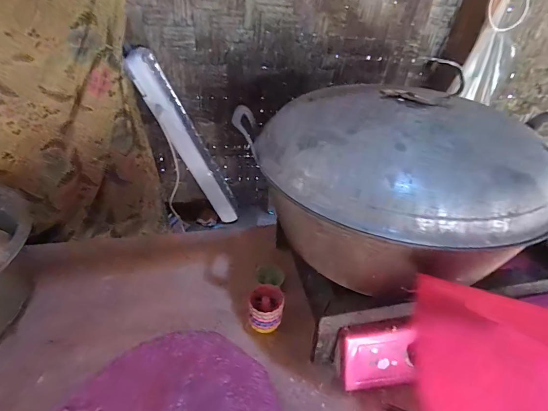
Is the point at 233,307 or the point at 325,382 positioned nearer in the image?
the point at 325,382

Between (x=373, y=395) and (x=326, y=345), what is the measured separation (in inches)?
4.53

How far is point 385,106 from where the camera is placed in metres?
0.489

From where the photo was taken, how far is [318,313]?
0.514 m

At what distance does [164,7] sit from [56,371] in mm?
720

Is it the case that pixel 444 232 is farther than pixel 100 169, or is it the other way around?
pixel 100 169

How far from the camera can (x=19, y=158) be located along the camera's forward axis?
2.287 feet

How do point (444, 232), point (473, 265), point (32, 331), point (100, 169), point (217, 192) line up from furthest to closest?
point (217, 192) > point (100, 169) > point (32, 331) > point (473, 265) > point (444, 232)

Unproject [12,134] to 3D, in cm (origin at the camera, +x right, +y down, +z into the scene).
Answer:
(-52.1, -14.2, 65.4)

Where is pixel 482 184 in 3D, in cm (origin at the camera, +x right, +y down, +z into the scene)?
(23.0, -2.3, 36.4)

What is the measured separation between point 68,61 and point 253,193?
57.2 centimetres

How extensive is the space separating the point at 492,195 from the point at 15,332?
0.766 metres

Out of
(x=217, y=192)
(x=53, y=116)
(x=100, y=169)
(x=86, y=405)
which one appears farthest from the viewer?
(x=217, y=192)

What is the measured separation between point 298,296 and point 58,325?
1.478 feet

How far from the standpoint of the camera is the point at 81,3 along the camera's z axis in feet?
1.901

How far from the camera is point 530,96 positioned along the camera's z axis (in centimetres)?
105.0

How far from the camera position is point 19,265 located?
727 mm

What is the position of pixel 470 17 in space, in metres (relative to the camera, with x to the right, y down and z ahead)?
(0.498, -0.475, 0.834)

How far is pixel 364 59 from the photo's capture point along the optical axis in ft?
2.846

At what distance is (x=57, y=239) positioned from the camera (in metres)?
0.806

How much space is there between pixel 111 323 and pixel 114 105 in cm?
43.5

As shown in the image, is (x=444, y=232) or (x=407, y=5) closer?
(x=444, y=232)

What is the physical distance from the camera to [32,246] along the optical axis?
75.0cm
